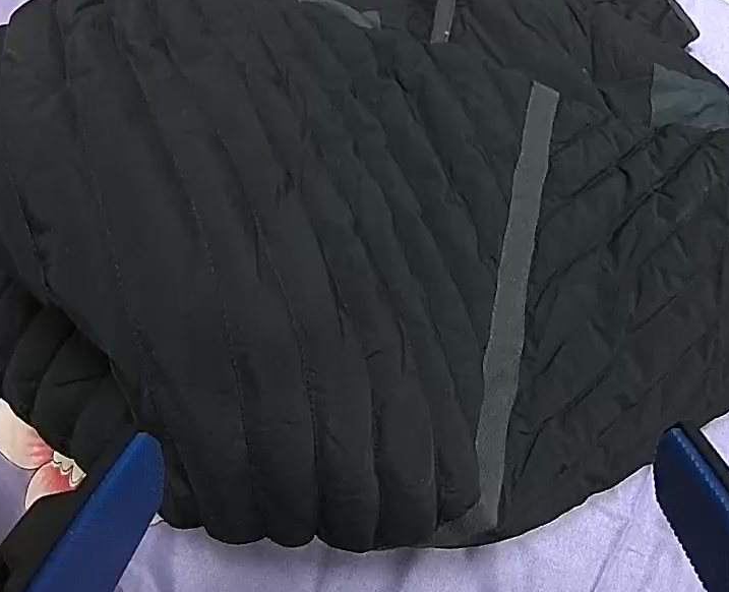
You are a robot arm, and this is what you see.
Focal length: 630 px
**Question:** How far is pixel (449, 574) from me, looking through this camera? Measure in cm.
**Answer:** 34.0

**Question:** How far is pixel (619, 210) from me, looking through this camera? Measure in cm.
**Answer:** 29.5

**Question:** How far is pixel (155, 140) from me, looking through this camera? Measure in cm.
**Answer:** 18.0

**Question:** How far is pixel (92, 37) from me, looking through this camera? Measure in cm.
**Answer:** 19.0

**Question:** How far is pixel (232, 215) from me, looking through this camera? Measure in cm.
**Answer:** 18.5

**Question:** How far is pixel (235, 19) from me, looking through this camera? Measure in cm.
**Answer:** 23.8

